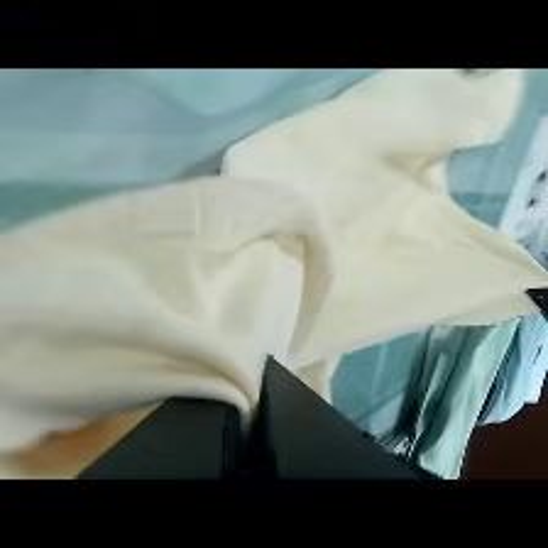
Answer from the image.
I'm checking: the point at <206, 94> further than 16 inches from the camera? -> no
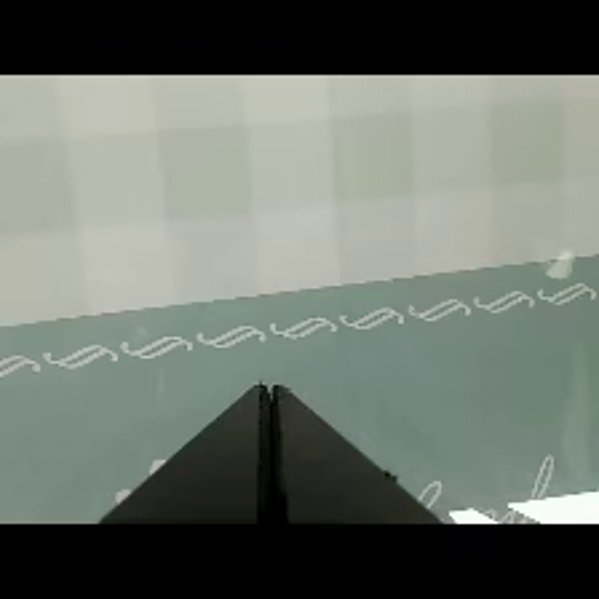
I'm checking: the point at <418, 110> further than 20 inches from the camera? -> no
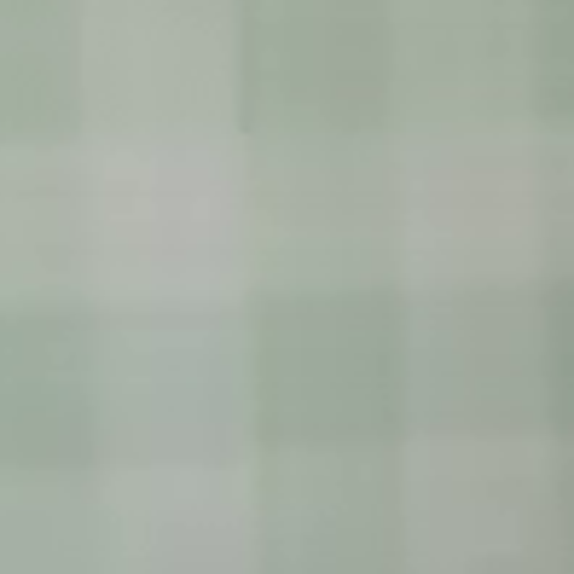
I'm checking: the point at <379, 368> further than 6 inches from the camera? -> yes
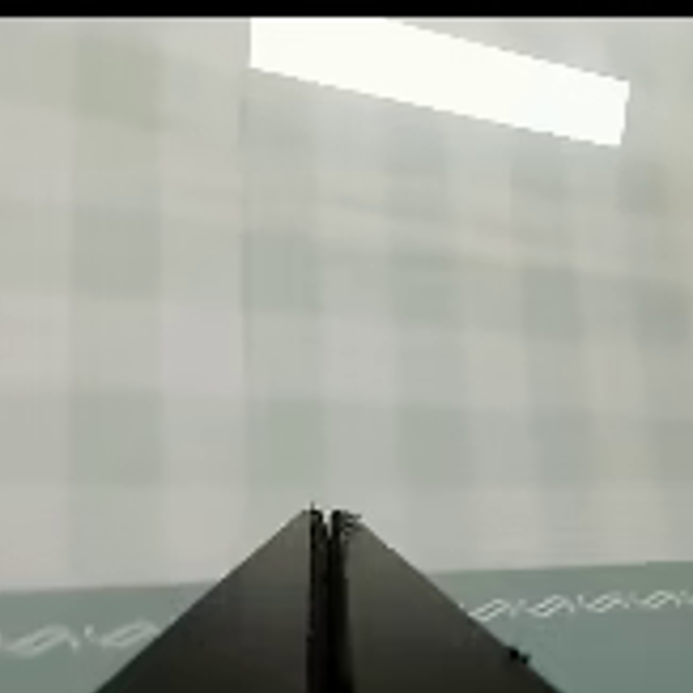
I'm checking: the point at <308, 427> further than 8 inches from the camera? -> yes
